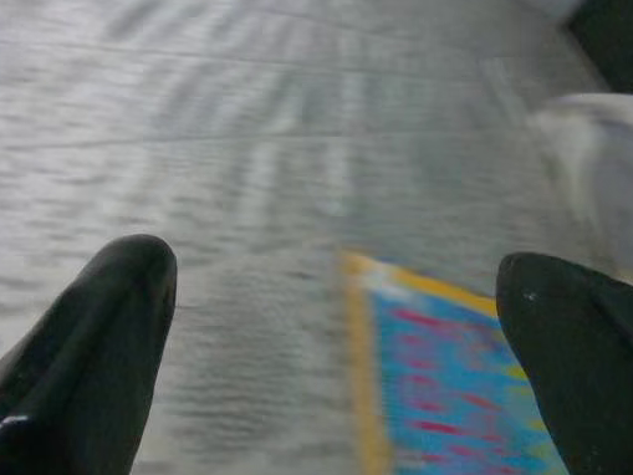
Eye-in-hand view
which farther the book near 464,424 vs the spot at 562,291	The book near 464,424.
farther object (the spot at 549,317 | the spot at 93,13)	The spot at 93,13.
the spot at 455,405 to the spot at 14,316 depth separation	8.1 cm.
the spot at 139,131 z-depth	34.0 cm.
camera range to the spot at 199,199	32.3 cm.
